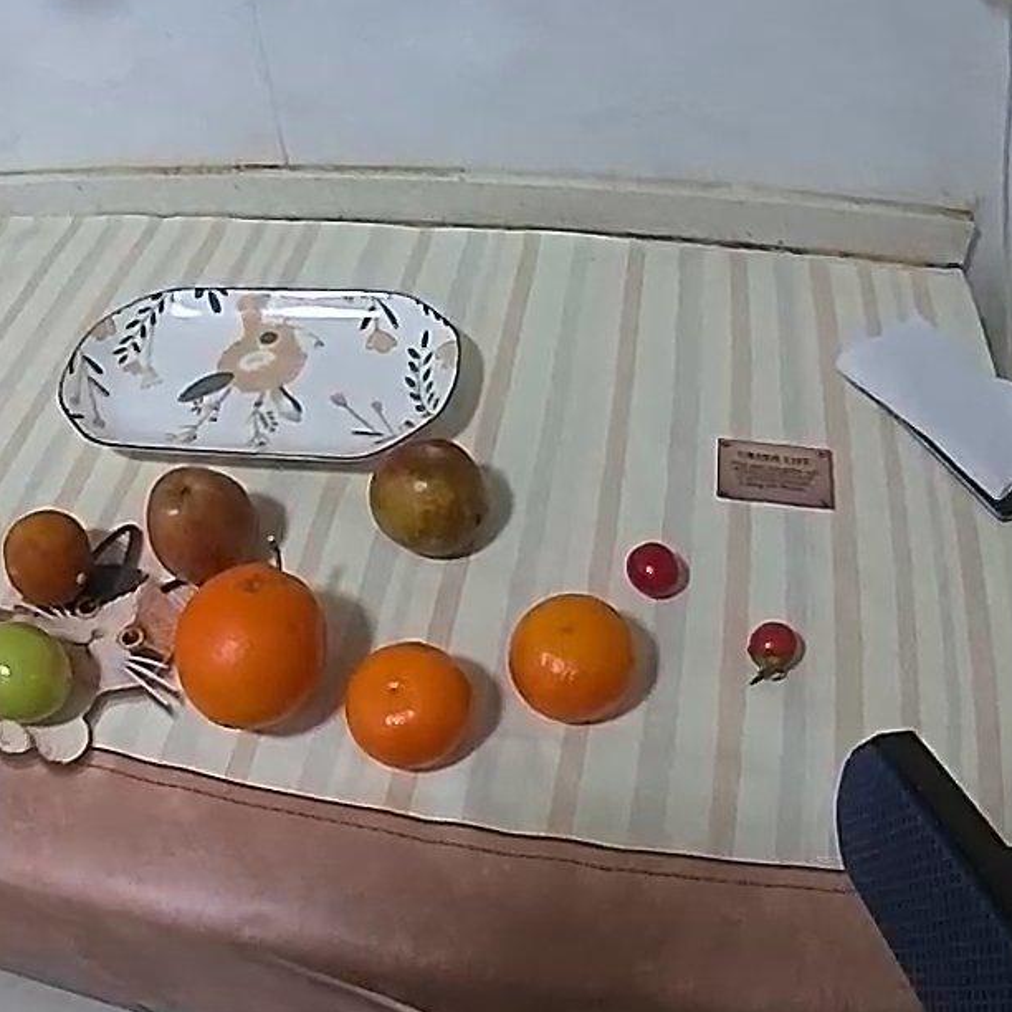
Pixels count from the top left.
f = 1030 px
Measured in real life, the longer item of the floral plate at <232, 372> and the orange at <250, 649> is the floral plate.
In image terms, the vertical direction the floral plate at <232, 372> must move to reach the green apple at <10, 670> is down.
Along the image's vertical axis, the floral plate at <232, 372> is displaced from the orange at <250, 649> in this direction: up.
